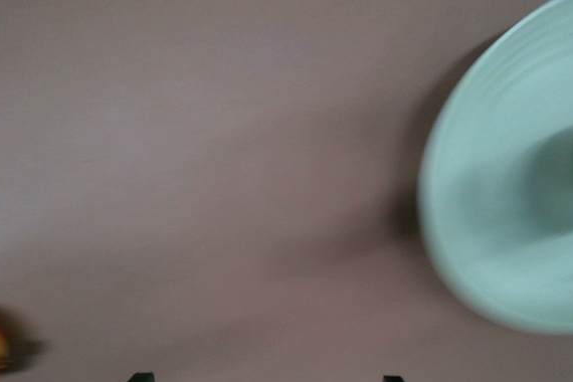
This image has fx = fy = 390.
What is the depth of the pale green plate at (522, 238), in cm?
26.7
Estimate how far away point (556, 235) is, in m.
0.286
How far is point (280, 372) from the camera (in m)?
0.342
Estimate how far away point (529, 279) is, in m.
0.291
